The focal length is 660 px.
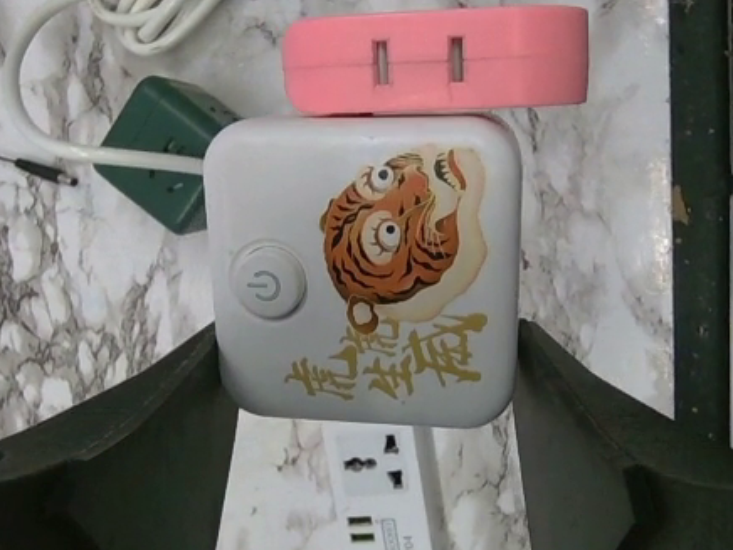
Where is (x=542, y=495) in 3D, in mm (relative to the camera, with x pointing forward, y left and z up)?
(112, -30, -38)

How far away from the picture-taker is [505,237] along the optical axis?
0.371ft

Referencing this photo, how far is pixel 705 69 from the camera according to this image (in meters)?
0.31

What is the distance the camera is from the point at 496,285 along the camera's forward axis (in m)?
0.11

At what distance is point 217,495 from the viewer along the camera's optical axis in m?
0.13

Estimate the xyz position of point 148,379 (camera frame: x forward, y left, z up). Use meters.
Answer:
(0.109, 0.035, -0.017)

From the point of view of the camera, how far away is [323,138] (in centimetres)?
11.5

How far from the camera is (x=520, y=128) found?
13.01 inches

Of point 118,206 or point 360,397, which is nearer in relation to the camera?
point 360,397

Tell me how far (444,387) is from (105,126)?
1.058 feet

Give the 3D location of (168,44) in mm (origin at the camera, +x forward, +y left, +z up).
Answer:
(342, 102, 119)

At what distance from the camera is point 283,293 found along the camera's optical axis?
0.395ft

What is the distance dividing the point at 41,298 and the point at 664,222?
0.36m

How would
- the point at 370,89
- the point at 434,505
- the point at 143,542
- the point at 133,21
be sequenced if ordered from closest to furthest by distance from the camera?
the point at 143,542
the point at 370,89
the point at 133,21
the point at 434,505

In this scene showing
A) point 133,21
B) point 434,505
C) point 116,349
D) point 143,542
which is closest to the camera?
point 143,542

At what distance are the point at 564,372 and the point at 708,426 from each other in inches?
11.25

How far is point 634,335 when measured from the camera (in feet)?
1.10

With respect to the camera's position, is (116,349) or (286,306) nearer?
(286,306)

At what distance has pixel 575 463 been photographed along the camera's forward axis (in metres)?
0.09

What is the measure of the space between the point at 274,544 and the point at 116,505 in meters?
0.34

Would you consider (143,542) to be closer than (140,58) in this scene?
Yes

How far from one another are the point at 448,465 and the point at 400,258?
0.918 feet

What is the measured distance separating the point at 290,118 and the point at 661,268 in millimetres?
264
